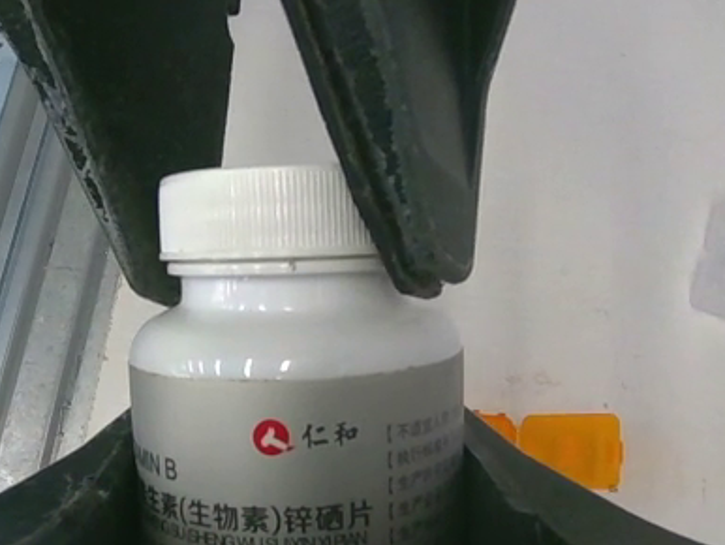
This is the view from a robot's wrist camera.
Q1. Depth of pixel x=175, y=162 from the viewer? A rough figure will do. Don't use digits.
A1. Twelve centimetres.

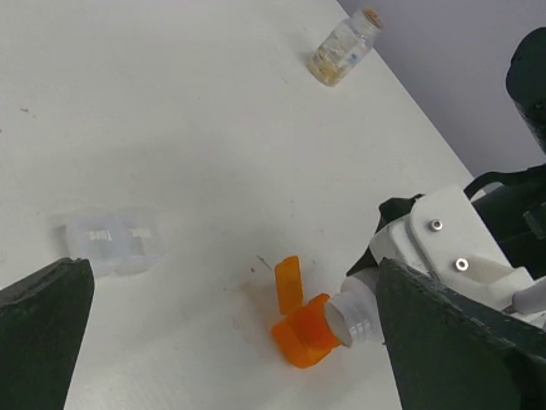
Q2. Depth of pixel x=9, y=388 from the viewer? A rough figure will do. Don't use digits.
A2. Nine centimetres.

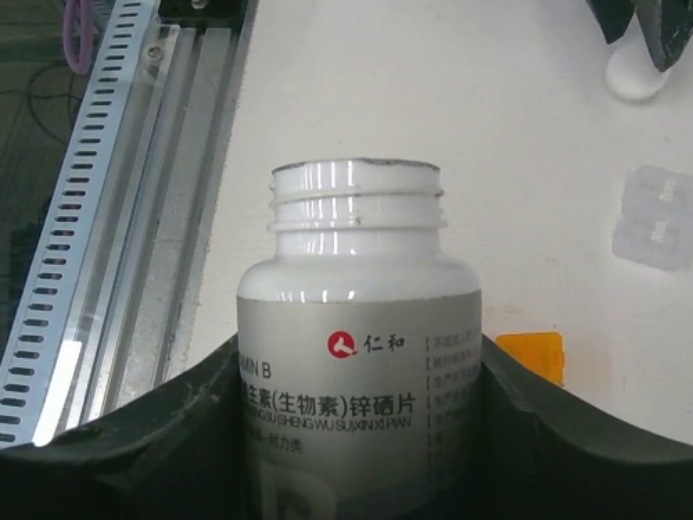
Q3. Depth of pixel x=512, y=0 from the viewer? A rough figure will do. Don't use digits.
A3. Forty-one centimetres.

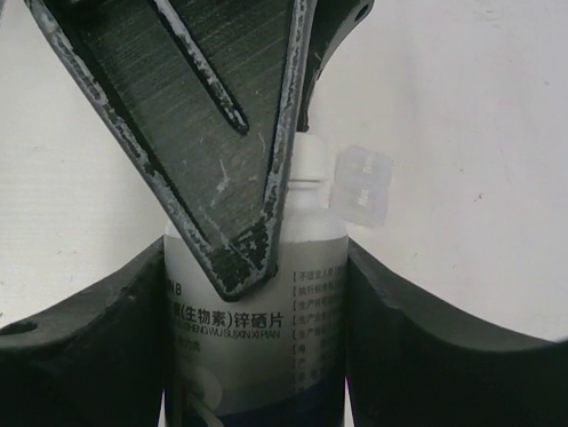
Q4. Depth of pixel x=312, y=14 from the viewer? A rough figure will do. Don't use digits.
A4. Ten centimetres.

